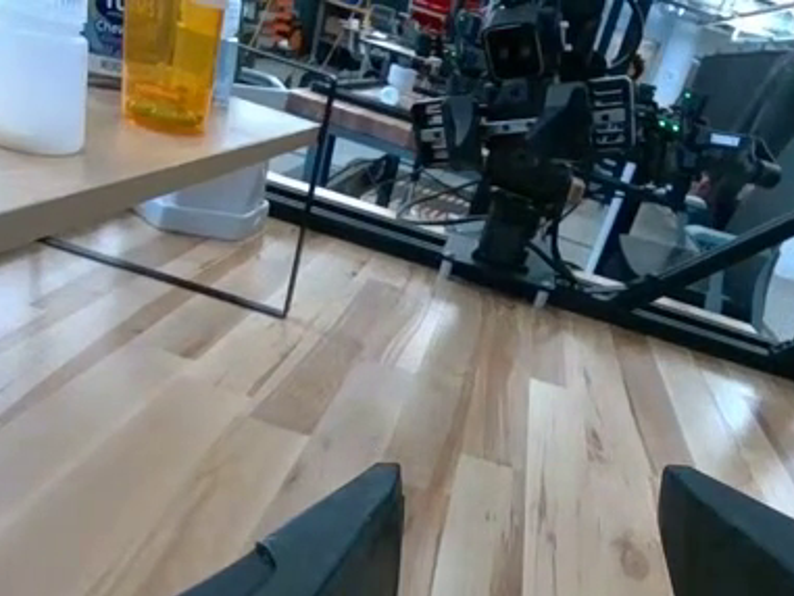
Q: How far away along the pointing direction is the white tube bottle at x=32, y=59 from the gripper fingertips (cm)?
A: 14.7 centimeters.
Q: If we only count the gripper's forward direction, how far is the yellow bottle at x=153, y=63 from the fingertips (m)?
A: 0.240 meters.
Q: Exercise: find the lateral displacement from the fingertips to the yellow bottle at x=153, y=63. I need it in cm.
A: Left: 16.2 centimeters.
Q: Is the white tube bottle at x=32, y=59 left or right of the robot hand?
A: Left.
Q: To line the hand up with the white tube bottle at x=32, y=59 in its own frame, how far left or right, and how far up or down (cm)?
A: Left: 16.0 centimeters; up: 8.0 centimeters.
